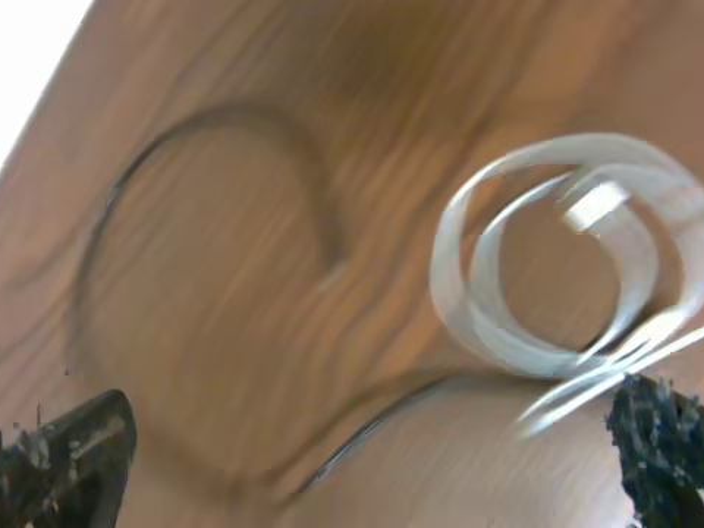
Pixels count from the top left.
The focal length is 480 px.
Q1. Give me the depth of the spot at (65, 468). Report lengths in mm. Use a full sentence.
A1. The range from the camera to the spot at (65, 468) is 75 millimetres.

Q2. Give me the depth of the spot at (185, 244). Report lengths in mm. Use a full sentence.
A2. The range from the camera to the spot at (185, 244) is 324 millimetres.

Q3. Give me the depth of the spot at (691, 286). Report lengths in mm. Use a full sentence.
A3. The range from the camera to the spot at (691, 286) is 233 millimetres.

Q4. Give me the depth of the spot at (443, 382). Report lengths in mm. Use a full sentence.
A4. The range from the camera to the spot at (443, 382) is 268 millimetres.

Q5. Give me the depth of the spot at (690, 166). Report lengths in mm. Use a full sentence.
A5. The range from the camera to the spot at (690, 166) is 235 millimetres.

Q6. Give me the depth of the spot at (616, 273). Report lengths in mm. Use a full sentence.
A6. The range from the camera to the spot at (616, 273) is 244 millimetres.

